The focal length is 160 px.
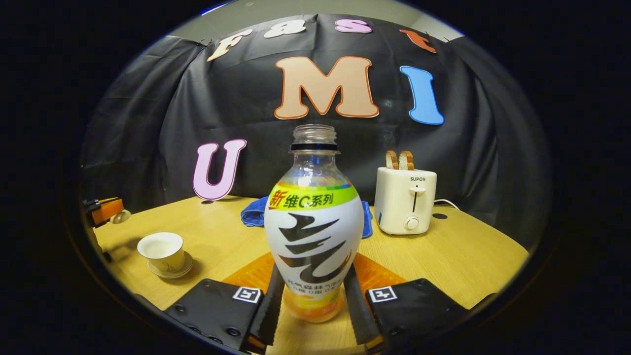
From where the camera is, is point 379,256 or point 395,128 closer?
point 379,256

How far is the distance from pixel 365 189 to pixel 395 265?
34.5cm

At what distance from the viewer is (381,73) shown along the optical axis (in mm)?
413

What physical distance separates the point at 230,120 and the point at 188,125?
1.165ft

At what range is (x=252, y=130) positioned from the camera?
554 mm

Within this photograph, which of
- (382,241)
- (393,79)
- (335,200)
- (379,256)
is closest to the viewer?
(335,200)

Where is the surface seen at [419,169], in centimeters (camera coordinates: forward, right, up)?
(45.5, 34.9, 4.7)

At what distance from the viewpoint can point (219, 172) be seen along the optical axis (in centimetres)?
62.3

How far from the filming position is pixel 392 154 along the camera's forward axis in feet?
1.171

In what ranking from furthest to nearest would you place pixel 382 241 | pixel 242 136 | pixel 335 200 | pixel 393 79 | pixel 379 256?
1. pixel 242 136
2. pixel 393 79
3. pixel 382 241
4. pixel 379 256
5. pixel 335 200

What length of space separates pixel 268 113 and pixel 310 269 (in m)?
0.592

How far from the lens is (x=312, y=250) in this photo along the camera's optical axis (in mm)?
72

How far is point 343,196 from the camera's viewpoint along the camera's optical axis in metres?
0.079

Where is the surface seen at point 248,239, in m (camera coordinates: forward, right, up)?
(0.286, -0.139, -0.136)

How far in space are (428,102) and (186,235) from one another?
0.854m

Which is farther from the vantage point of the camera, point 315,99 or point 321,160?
point 315,99

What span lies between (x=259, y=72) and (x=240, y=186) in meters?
0.565

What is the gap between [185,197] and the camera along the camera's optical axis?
0.693 meters

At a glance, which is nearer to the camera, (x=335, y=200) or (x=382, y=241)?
(x=335, y=200)

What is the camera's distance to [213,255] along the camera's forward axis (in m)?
0.209

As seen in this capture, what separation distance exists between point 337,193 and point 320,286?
70 mm

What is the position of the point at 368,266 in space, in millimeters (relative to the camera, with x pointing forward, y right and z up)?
(100, 39, -73)

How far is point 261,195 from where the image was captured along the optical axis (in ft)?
1.992
